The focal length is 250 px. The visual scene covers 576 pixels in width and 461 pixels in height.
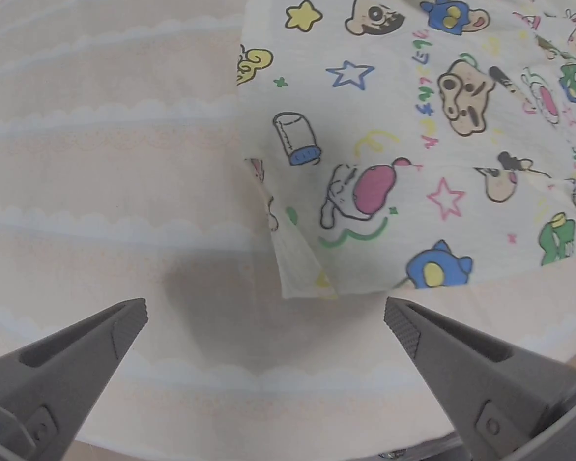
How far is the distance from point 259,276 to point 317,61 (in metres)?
0.131

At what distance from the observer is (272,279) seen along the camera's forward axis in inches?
5.32

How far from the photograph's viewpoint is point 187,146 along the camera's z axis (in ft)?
0.447

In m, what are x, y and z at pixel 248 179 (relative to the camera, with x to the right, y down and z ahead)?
(-0.022, -0.028, 0.137)

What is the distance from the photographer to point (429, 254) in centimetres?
13.0

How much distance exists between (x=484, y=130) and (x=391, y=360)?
0.152m

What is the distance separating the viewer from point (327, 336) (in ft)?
0.444

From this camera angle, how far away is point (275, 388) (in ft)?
0.442

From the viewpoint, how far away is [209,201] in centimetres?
13.6

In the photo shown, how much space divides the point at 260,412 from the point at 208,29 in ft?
0.824

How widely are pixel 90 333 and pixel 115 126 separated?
134mm

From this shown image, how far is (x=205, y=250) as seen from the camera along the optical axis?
0.135 metres

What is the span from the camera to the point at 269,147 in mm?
136

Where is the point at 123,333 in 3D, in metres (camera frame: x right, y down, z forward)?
(-0.059, 0.041, 0.082)

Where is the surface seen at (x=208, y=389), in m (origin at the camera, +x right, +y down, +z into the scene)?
(-0.043, 0.093, 0.133)

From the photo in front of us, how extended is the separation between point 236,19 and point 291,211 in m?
0.146

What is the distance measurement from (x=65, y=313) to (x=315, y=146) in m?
0.188

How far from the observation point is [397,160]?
0.131 m
